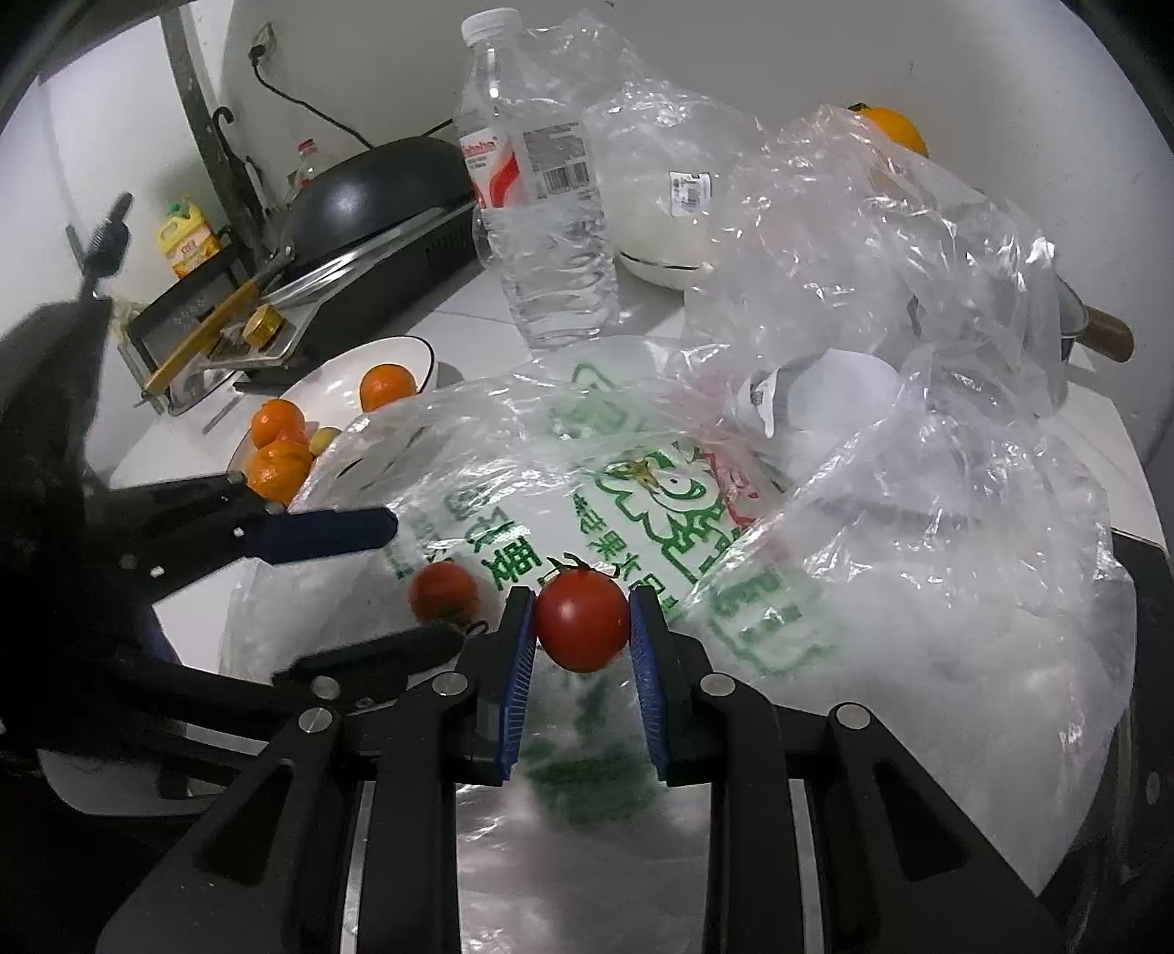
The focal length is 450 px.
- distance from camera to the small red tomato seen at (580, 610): 11.1cm
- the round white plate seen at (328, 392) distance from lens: 31.9cm
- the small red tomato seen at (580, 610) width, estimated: 2.6cm
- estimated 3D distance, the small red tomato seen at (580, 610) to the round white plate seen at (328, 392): 30.8cm
